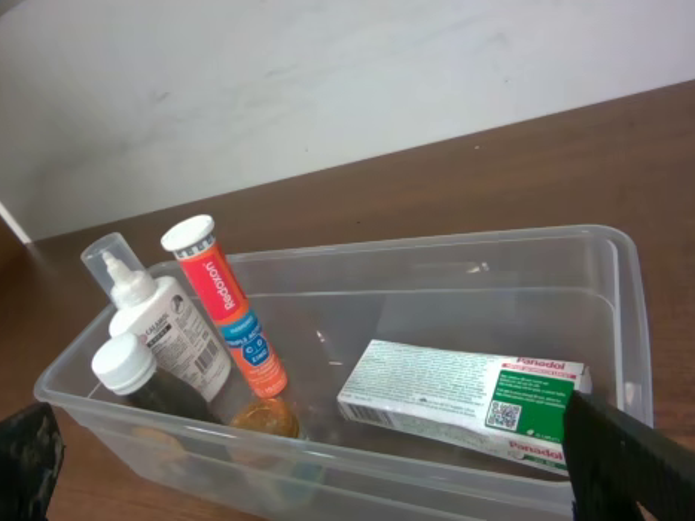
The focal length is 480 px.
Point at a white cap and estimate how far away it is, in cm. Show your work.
Location: (122, 362)
Endpoints: (103, 344), (143, 384)
Apparent size = √((143 - 103)² + (384 - 344)²) = 57 px
True size ≈ 3.3 cm
Distance = focal length × true size / apparent size = 480 × 3.3 / 57 = 27.8 cm
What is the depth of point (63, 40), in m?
0.722
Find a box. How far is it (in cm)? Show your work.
Location: (476, 401)
Endpoints: (451, 442), (474, 353)
Apparent size = √((474 - 451)² + (442 - 353)²) = 92 px
True size ≈ 4.9 cm
Distance = focal length × true size / apparent size = 480 × 4.9 / 92 = 25.6 cm
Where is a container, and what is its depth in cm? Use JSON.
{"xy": [529, 292], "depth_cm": 25.1}
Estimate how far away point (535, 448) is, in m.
0.215
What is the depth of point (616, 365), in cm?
16.1
